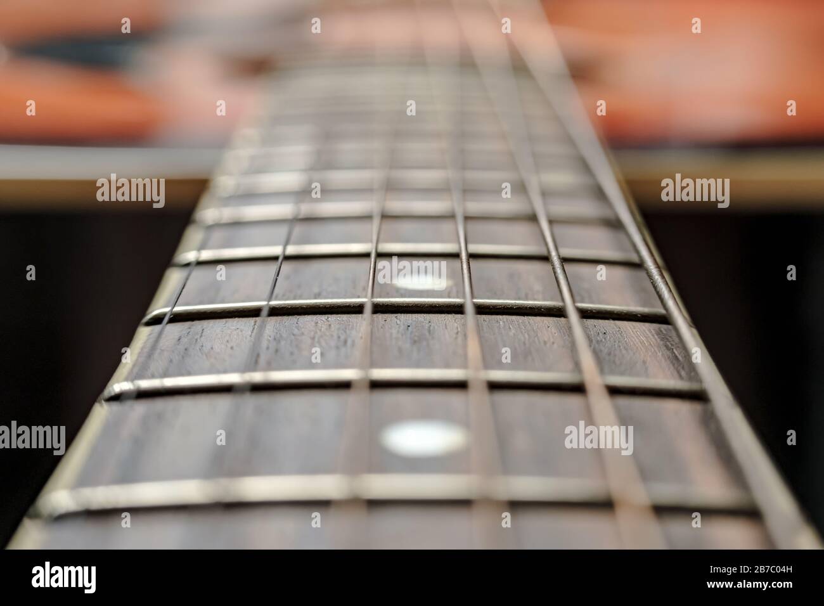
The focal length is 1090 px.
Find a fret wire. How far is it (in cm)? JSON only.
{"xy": [368, 493], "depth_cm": 7.1}
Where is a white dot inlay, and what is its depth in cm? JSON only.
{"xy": [423, 438], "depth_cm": 7.5}
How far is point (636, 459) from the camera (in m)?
0.07
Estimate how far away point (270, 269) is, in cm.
9.7
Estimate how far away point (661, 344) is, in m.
0.09
